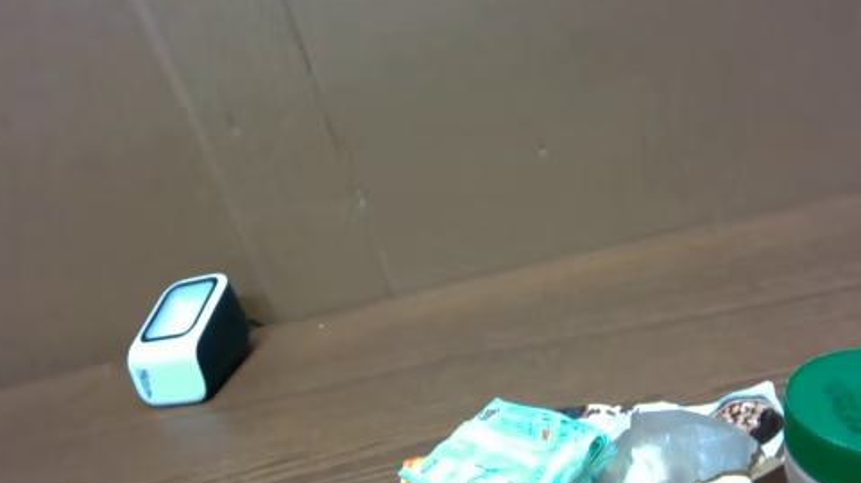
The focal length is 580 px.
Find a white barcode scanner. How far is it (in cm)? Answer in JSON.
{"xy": [192, 342], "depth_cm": 55.5}
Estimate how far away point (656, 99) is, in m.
0.528
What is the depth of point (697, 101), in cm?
52.5
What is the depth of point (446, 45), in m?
0.532
